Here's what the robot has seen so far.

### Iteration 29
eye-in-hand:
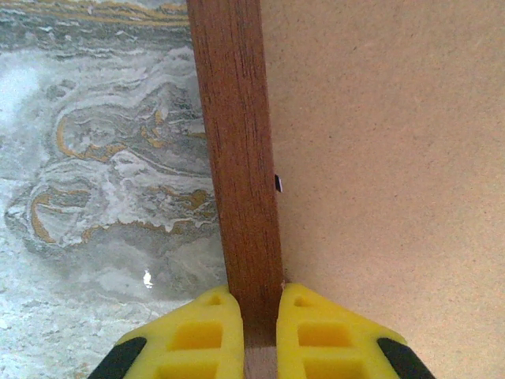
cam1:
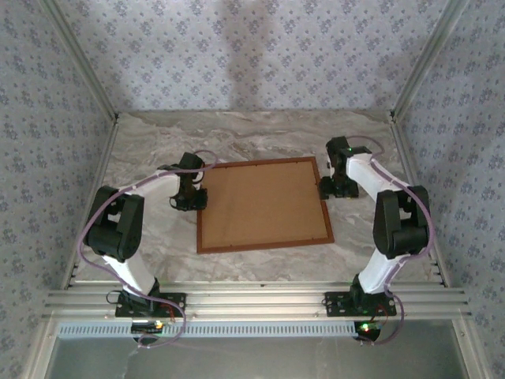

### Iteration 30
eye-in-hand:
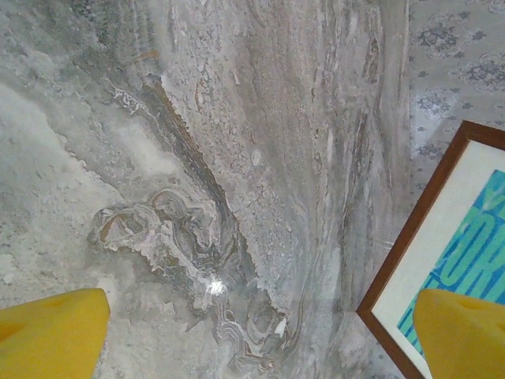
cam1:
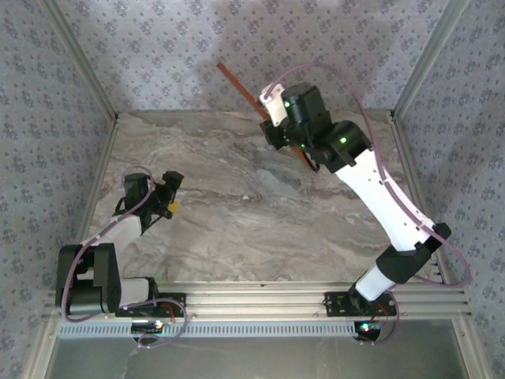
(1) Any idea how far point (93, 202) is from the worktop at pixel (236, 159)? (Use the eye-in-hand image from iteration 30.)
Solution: 8.8 cm
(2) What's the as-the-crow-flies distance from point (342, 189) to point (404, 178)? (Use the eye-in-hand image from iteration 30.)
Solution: 32.0 cm
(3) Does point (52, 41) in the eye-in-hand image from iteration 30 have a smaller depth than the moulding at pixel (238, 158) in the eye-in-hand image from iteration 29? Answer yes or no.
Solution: no
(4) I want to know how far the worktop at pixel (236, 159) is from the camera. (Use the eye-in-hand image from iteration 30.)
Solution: 19.0 cm
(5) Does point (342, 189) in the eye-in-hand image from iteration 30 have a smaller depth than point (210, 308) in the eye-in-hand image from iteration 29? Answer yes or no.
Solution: no
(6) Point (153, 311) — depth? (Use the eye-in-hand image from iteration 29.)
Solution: 10.0 cm
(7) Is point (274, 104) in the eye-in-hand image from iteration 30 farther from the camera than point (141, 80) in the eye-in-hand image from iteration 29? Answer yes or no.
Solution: yes
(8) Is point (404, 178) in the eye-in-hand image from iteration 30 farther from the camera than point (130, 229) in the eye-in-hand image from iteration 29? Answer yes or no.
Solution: yes
